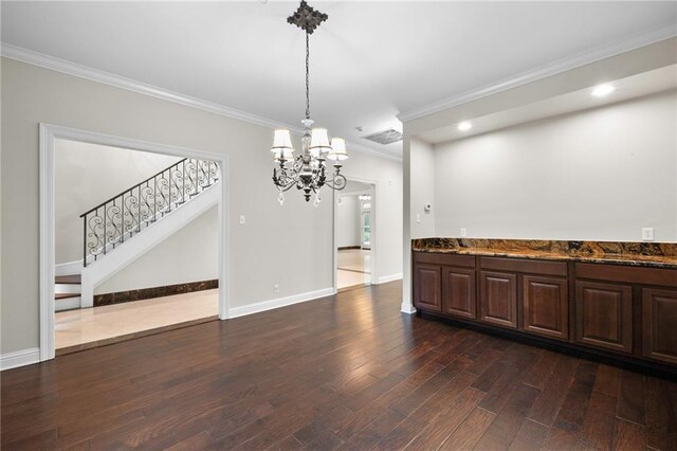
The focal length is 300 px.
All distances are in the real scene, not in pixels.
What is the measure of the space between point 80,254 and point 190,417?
5100mm

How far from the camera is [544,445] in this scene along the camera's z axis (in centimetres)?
177

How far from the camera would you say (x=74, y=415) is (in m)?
2.07

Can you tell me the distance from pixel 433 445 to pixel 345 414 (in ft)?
1.91

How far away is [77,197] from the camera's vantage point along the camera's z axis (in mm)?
5473

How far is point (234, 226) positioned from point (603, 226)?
444 centimetres

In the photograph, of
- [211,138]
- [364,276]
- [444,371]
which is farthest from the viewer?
[364,276]

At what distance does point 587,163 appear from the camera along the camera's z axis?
3.40 meters

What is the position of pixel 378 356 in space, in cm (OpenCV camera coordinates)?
(39, 127, 296)

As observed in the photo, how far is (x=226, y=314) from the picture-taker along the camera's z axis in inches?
164

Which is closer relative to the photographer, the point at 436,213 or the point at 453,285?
the point at 453,285

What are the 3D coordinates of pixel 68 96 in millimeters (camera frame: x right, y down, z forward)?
(-2718, -1293, 3059)

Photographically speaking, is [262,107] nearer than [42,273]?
No

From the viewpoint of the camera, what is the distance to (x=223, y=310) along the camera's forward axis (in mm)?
4164

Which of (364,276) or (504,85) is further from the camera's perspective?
(364,276)

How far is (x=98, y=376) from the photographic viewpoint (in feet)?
8.52

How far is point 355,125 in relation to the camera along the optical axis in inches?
192

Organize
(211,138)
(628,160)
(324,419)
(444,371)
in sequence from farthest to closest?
(211,138)
(628,160)
(444,371)
(324,419)

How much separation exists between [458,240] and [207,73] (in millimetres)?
3864

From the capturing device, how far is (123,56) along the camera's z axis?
9.54ft

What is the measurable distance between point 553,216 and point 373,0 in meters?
3.11

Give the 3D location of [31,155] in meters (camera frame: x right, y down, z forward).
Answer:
(-2.91, -0.67, 2.88)

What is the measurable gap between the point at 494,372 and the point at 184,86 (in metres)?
4.36
